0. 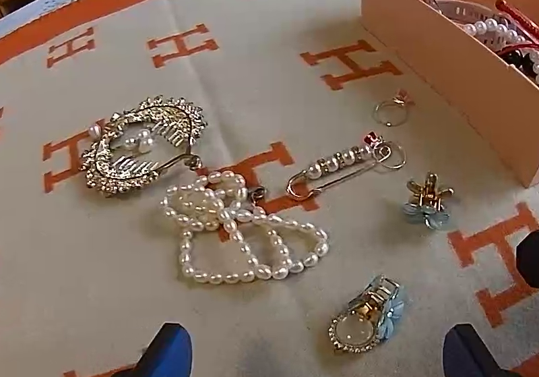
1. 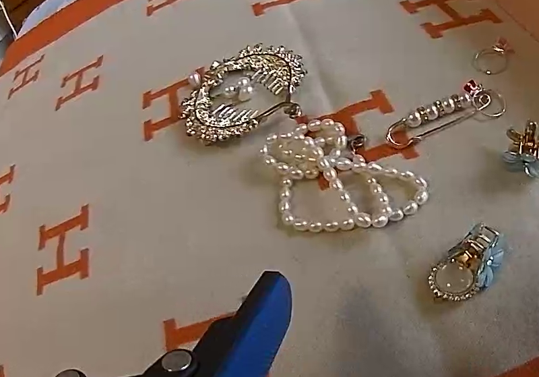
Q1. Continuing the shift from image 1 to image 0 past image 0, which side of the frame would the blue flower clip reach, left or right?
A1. left

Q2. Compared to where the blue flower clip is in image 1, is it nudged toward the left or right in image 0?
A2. left

